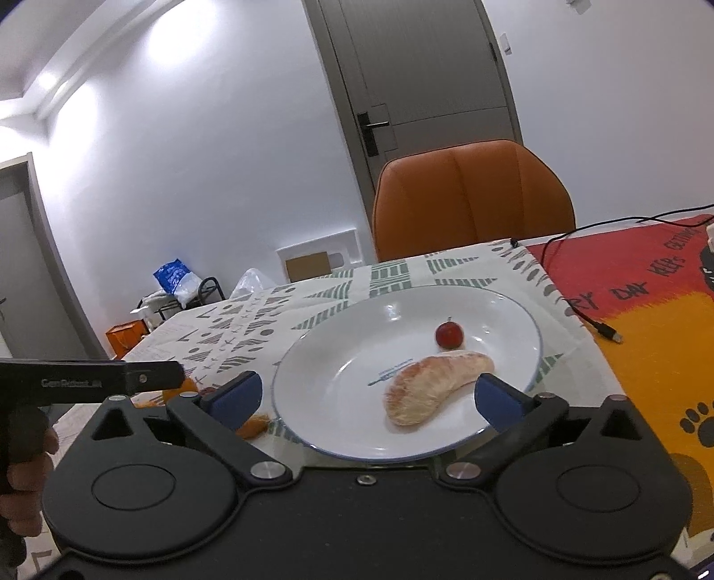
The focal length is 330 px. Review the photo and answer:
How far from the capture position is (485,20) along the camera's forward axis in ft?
3.904

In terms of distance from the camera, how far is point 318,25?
1291mm

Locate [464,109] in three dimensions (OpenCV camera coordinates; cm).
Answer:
(48.7, -92.2, 142.4)

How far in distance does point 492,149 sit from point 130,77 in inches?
88.42

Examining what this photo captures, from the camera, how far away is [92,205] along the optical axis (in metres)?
1.790

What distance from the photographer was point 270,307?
489 mm

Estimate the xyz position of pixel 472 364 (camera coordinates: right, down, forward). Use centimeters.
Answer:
(7.8, 5.2, 23.5)

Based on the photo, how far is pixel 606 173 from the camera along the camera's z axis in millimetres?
825

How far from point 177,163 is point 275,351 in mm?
1864

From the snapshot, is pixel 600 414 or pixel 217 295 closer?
pixel 600 414

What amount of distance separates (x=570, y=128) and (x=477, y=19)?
0.854 m

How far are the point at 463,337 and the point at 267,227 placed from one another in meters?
1.682

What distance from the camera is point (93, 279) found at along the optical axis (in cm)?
205.9

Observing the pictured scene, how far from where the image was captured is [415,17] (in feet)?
4.065

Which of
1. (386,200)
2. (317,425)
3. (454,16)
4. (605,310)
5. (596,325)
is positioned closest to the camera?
(317,425)

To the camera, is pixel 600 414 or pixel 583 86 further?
pixel 583 86

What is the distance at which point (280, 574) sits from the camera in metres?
0.033

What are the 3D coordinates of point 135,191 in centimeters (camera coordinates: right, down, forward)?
(-152.9, -68.6, 173.9)

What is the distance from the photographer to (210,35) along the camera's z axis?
1.314 meters

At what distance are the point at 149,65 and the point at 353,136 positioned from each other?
146.1cm

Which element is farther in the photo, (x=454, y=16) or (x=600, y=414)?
(x=454, y=16)

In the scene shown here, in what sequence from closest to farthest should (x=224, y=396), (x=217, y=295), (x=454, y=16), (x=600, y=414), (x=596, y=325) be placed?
(x=600, y=414) → (x=224, y=396) → (x=596, y=325) → (x=454, y=16) → (x=217, y=295)

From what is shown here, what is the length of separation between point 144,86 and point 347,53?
1.315 m
